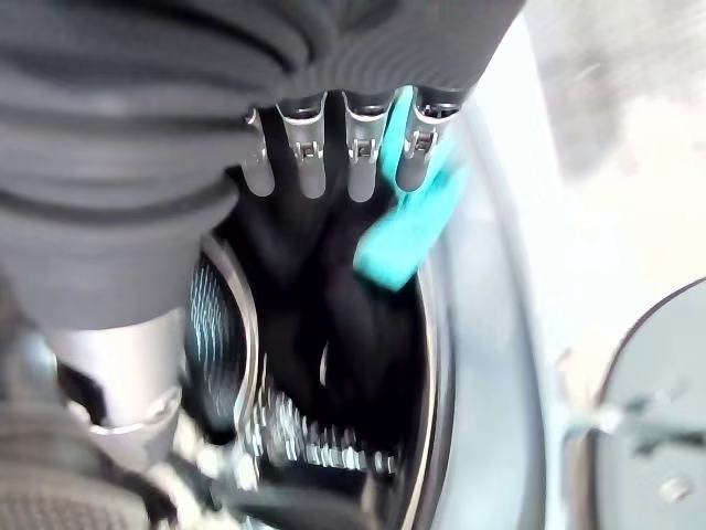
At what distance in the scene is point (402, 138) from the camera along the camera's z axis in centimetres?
16.8

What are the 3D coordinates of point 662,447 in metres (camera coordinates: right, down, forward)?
(0.185, 0.094, 0.194)

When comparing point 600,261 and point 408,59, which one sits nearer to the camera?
point 408,59

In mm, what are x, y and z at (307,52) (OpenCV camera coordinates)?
(-5, -37, 57)

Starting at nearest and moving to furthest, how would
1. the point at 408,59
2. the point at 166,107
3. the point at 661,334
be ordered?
the point at 166,107 < the point at 408,59 < the point at 661,334

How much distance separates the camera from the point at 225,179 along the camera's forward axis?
0.063 meters

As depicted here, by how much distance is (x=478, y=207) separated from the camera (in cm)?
20.1

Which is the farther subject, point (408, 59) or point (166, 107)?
point (408, 59)

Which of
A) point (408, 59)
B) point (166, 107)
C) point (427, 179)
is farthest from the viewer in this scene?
point (427, 179)

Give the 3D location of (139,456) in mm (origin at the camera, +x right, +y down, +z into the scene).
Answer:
(-51, 45, 91)

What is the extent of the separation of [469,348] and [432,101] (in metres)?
0.148

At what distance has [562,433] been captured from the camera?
0.638 feet

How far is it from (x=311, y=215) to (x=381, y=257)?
5.0 centimetres

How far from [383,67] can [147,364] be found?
0.077 metres

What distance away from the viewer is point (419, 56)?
6.6 cm

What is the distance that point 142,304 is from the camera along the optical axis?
6.4 centimetres

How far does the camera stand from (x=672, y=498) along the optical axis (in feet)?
0.585

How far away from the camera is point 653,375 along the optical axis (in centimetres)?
21.9

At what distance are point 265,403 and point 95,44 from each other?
21.6 cm

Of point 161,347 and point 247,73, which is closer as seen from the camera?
point 247,73

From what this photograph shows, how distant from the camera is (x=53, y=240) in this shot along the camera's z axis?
5.2cm

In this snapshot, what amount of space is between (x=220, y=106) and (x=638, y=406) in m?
0.273

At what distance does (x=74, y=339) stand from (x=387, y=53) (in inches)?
3.04
